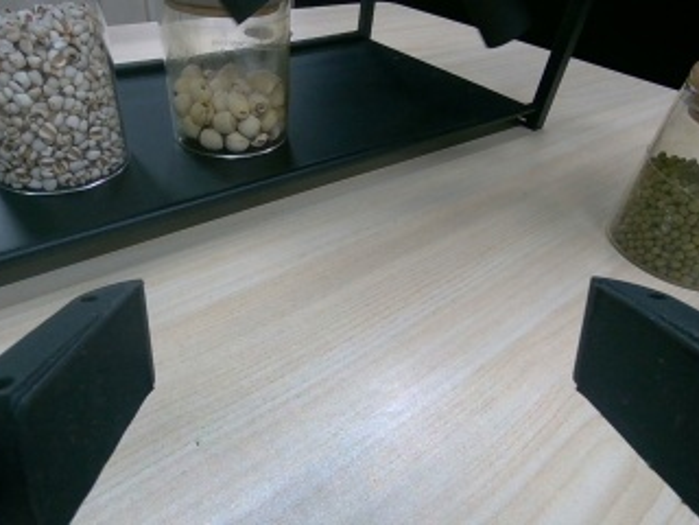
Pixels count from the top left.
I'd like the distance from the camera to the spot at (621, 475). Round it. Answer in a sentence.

As far as I can tell, the spot at (621, 475) is 14 cm from the camera.

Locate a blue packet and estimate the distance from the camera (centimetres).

The camera can't see the blue packet from here.

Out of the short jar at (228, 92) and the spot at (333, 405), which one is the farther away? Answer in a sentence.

Of the short jar at (228, 92) and the spot at (333, 405), the more remote from the camera is the short jar at (228, 92).

